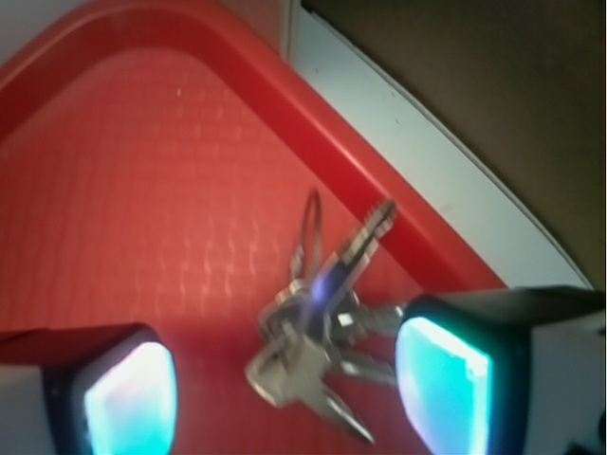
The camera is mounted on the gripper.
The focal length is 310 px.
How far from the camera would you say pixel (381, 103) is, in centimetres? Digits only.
13.6

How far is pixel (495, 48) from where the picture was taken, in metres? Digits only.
0.097

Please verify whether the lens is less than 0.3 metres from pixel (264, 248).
Yes.

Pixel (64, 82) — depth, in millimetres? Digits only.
125

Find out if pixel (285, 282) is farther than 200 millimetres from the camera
No.

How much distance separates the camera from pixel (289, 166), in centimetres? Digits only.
12.2

